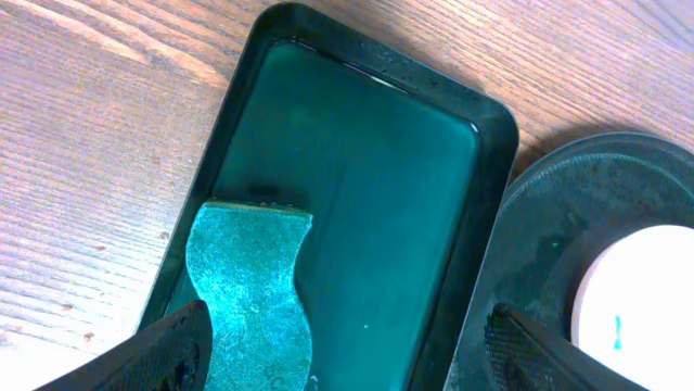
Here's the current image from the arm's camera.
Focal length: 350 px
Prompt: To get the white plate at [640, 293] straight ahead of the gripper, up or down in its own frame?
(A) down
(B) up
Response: A

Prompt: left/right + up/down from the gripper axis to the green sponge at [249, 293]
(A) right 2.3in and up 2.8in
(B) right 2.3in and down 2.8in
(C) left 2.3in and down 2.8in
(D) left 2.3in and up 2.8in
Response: C

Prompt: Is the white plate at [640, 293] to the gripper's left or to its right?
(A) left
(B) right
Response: B

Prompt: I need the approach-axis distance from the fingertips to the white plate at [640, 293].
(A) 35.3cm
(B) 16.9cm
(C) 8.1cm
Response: B

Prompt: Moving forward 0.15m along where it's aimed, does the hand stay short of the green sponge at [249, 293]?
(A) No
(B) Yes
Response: A

